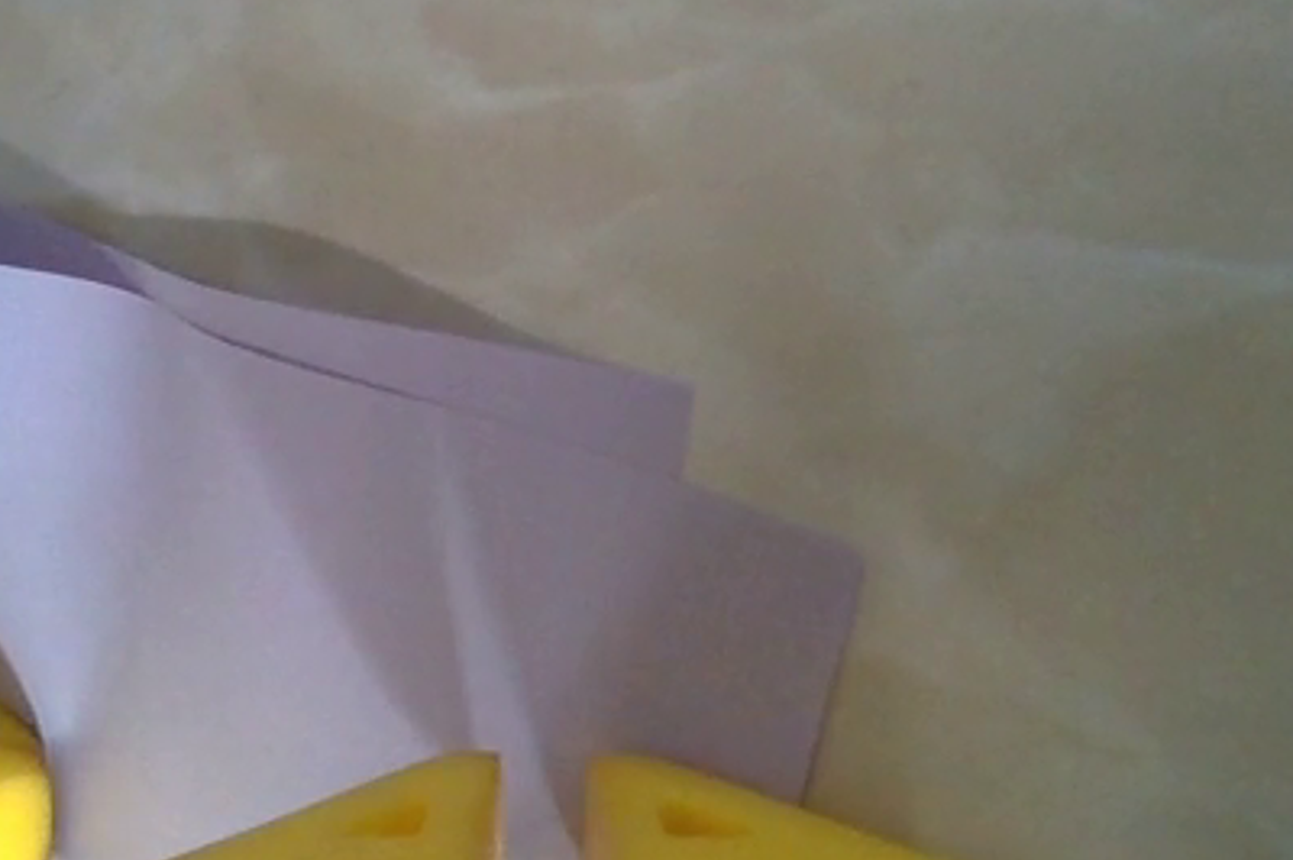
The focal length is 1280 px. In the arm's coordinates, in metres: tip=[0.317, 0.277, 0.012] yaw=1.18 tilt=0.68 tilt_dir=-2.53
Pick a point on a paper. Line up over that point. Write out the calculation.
Paper: at (321, 551)
Where the gripper would land: (573, 804)
Error right in the picture ≈ -0.023 m
Error up in the picture ≈ 0.016 m
Picture right, in the arm's axes = (cos(yaw), sin(yaw)) = (cos(1.18), sin(1.18)) = (0.381, 0.925)
Picture up, in the arm's axes = (-sin(yaw), cos(yaw)) = (-0.925, 0.381)
Move = error right × picture right + error up × picture up = -0.023 × (0.381, 0.925) + 0.016 × (-0.925, 0.381) = (-0.024, -0.015) m
Target = tip + move = (0.317, 0.277) + (-0.024, -0.015) = (0.293, 0.262) m
Length of the move = √((-0.024)² + (-0.015)²) = 0.028 m
Lined up to begin with (within 0.02 m)? 0.028 ≥ 0.02, so no
